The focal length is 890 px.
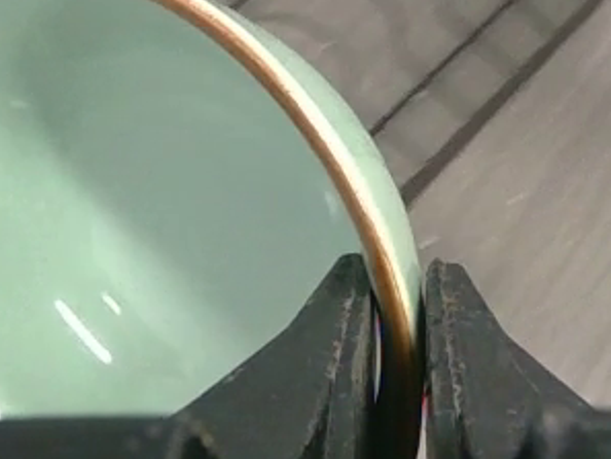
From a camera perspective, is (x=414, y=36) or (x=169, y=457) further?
(x=414, y=36)

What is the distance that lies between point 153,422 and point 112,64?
14.0 cm

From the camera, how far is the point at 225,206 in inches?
7.06

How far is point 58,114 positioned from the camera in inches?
6.99

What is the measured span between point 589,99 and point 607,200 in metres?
0.057

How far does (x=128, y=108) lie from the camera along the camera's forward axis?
0.175 metres

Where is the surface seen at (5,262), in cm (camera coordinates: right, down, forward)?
(-6.1, 0.6, 19.1)

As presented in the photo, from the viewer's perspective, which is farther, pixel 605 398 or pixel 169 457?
pixel 605 398

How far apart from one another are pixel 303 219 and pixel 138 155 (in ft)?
0.123

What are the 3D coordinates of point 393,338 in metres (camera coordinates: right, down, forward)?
(0.010, 0.012, 0.102)

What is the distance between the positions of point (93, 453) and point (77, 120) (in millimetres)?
151

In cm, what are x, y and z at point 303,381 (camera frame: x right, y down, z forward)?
(0.0, 1.5, 8.9)

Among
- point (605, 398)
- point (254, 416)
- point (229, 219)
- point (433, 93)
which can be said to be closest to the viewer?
point (254, 416)

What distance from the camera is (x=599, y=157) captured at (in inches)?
17.15

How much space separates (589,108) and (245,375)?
1.290 ft

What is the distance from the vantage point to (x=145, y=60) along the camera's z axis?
0.165m

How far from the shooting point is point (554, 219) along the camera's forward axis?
0.419 meters

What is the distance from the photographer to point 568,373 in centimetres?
39.2

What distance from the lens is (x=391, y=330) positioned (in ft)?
0.342

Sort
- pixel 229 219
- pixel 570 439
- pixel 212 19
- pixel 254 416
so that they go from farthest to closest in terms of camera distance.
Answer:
pixel 229 219
pixel 212 19
pixel 254 416
pixel 570 439

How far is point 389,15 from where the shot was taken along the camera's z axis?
0.444 metres

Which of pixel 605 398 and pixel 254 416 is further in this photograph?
pixel 605 398

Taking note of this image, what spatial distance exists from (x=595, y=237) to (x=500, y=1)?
135mm
